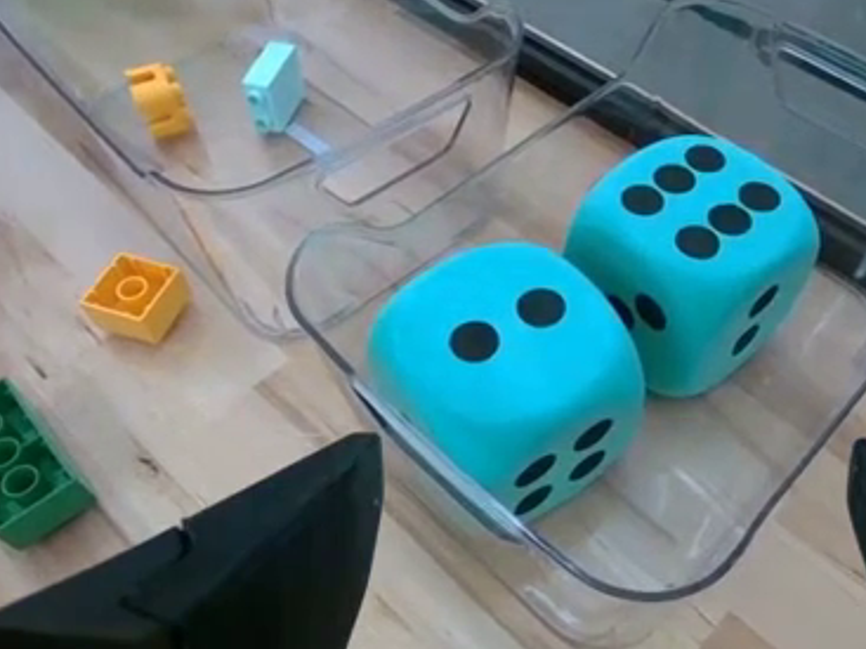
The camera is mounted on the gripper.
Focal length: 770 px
Give me the direct distance from the green brick at (31, 494) to the yellow-orange block at (135, 300).
Answer:
95 millimetres.
Given the green brick at (31, 494) and the yellow-orange block at (135, 300), return the one closer to the camera.
Answer:
The green brick.
How wide does the hand have to open to take the yellow-orange block at (135, 300)?
Answer:
40 millimetres.
